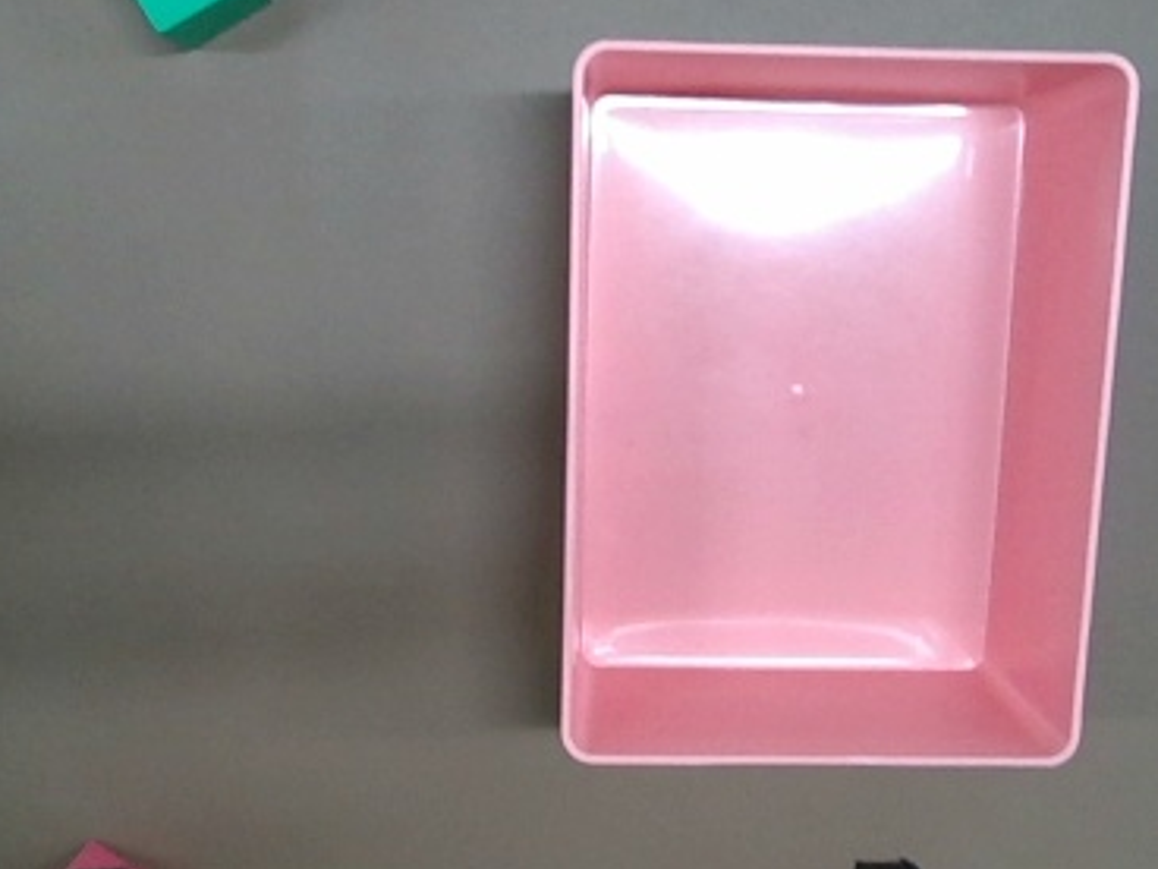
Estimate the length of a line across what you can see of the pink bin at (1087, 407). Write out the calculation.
True span ≈ 26.0 cm
Edge pixels: (569, 403), (1110, 412)
Span in pixels = √((1110 − 569)² + (412 − 403)²) = 541 px
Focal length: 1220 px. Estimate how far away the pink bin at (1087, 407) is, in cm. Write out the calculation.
Depth = focal length × true span ÷ span in pixels = 1220 × 26.0 ÷ 541 = 58.6 cm
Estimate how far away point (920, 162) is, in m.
0.61
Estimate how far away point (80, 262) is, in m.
0.62
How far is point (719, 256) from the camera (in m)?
0.62
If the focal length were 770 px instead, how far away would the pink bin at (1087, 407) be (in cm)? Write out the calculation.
Depth = focal length × true span ÷ span in pixels = 770 × 26.0 ÷ 541 = 37.0 cm
